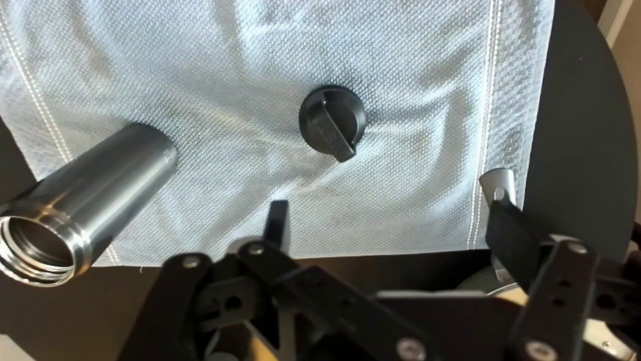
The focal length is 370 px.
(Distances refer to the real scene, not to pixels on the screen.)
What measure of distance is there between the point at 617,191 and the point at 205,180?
54.6 cm

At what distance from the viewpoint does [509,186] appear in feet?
1.252

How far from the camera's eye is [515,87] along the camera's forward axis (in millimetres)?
426

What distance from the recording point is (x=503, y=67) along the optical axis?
417mm

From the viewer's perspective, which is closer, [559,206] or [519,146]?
[519,146]

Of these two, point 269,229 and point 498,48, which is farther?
point 498,48

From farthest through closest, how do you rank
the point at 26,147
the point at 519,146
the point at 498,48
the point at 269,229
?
the point at 26,147
the point at 519,146
the point at 498,48
the point at 269,229

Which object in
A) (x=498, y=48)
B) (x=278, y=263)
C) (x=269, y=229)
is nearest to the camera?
(x=278, y=263)

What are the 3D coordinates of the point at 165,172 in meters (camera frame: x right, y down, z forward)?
(-0.194, -0.011, 0.455)

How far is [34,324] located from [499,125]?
835 mm

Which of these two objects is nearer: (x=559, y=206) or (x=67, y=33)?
(x=67, y=33)

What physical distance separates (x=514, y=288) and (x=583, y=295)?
0.439 metres

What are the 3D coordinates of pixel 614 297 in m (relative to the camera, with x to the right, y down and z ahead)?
(0.090, 0.036, 0.113)

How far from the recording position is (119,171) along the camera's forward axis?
0.379m

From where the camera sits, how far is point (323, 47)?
1.369 feet

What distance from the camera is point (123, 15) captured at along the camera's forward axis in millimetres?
411

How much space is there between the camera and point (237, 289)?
0.113 meters

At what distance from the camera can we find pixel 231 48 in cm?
42.2

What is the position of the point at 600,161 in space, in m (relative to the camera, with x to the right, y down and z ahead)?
(0.349, -0.025, 0.461)

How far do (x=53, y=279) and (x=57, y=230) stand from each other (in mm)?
63

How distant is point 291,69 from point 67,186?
0.256 meters

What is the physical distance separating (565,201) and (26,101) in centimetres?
71.0

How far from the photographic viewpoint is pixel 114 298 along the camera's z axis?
623mm
